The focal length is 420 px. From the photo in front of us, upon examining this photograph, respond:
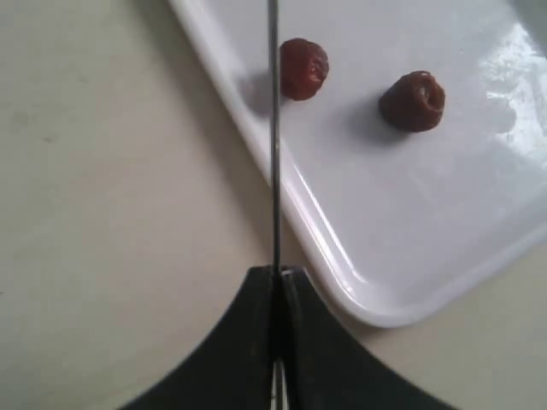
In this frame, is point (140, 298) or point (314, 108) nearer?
point (140, 298)

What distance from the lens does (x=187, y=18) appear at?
20.0 cm

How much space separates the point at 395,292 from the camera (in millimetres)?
187

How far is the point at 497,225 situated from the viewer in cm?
20.4

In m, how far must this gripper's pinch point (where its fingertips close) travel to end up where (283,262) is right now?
0.065

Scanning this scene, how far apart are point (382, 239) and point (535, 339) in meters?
0.084

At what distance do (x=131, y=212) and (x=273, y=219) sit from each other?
6.1cm

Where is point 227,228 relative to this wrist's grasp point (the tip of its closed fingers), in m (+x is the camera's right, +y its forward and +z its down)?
(-0.021, 0.065, -0.013)

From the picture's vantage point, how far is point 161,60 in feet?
0.655

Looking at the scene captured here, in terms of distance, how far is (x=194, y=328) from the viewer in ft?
0.567

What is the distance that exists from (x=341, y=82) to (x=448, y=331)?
126mm

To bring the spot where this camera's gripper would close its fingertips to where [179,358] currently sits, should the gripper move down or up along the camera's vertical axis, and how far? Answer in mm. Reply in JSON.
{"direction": "down", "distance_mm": 37}

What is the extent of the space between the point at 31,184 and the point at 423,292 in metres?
0.175

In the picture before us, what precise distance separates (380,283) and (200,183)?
3.61 inches

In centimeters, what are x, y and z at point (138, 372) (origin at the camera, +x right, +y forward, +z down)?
(-5.2, 16.6, 7.3)

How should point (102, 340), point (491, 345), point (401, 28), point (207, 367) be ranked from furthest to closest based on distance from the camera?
1. point (401, 28)
2. point (491, 345)
3. point (102, 340)
4. point (207, 367)

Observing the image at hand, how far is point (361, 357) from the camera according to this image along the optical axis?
0.074 m

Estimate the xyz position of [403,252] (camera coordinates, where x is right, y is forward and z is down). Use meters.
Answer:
(0.060, 0.193, 0.030)

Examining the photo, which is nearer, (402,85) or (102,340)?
(102,340)

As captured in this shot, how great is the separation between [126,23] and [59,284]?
122 mm

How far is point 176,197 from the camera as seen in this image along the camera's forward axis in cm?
18.5

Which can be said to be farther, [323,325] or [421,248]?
[421,248]

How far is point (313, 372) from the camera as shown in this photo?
0.225 feet

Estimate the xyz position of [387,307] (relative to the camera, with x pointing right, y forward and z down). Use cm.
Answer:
(5.0, 18.1, 5.2)

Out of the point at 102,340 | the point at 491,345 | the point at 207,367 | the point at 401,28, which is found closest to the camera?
the point at 207,367

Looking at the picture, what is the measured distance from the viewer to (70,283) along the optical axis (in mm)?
170

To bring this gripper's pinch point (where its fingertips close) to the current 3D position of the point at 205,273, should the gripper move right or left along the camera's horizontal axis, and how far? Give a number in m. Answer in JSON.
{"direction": "left", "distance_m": 0.030}
